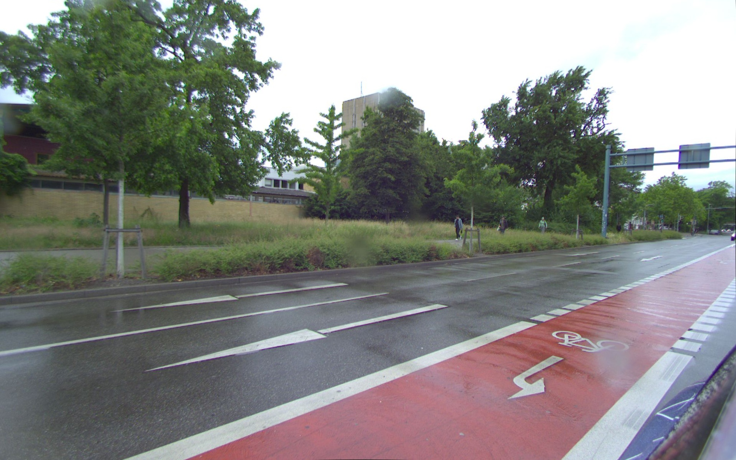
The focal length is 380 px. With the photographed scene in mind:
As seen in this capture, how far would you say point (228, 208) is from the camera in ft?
101

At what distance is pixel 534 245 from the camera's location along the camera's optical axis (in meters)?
20.7

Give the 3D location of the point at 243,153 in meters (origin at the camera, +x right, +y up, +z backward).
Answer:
(-6.13, 3.58, -19.51)

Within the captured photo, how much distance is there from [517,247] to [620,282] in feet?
29.5

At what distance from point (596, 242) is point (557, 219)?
1440cm

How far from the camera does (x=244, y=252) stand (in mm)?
9749

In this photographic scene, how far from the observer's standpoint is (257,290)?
8.10m

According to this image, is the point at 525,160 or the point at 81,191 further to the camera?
the point at 525,160

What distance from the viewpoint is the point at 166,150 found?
42.8ft

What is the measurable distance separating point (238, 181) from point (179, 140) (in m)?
6.71

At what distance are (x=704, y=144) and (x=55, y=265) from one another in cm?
3735

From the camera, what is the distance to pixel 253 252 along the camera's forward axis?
400 inches

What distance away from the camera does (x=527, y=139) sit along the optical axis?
43.2 m

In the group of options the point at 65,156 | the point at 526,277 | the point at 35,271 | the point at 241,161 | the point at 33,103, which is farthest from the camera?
the point at 241,161

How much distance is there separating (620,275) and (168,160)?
1543cm

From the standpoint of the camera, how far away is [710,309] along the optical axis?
6903mm

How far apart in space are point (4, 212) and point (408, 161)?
25421 millimetres

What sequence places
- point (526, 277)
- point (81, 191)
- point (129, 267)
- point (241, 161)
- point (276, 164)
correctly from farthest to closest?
1. point (81, 191)
2. point (276, 164)
3. point (241, 161)
4. point (526, 277)
5. point (129, 267)

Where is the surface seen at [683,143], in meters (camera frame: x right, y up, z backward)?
(23.90, 5.89, -28.36)

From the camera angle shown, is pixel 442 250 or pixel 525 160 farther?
pixel 525 160

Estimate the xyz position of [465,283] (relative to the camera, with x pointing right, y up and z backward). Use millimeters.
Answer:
(2627, -1415, -9767)

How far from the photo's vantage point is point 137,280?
8221mm

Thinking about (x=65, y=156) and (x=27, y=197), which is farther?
(x=27, y=197)
